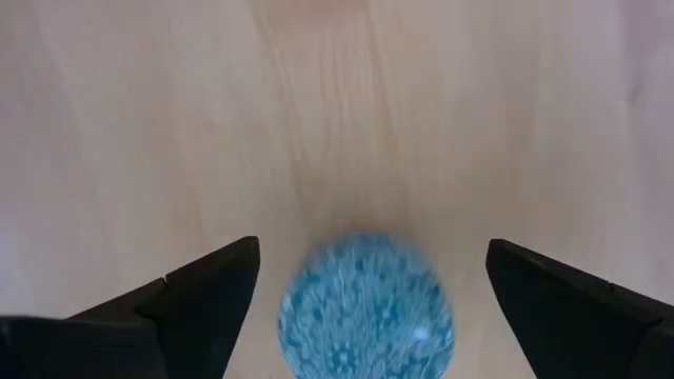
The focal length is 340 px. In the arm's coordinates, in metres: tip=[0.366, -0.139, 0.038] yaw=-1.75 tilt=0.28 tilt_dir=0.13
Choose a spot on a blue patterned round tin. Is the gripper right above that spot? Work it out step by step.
Blue patterned round tin: at (367, 308)
Going straight down, the gripper lands at: (371, 239)
Gap right in the picture ≈ -0.001 m
Gap up in the picture ≈ -0.021 m
Picture right, in the arm's axes = (cos(yaw), sin(yaw)) = (cos(-1.75), sin(-1.75)) = (-0.178, -0.984)
Picture up, in the arm's axes = (-sin(yaw), cos(yaw)) = (0.984, -0.178)
Move = gap right × picture right + gap up × picture up = -0.001 × (-0.178, -0.984) + (-0.021) × (0.984, -0.178) = (-0.020, 0.005) m
Target = tip + move = (0.366, -0.139) + (-0.020, 0.005) = (0.346, -0.134) m
Length of the move = √((-0.020)² + 0.005²) = 0.021 m
Lined up (within 0.02 m)? 0.021 ≥ 0.02, so no
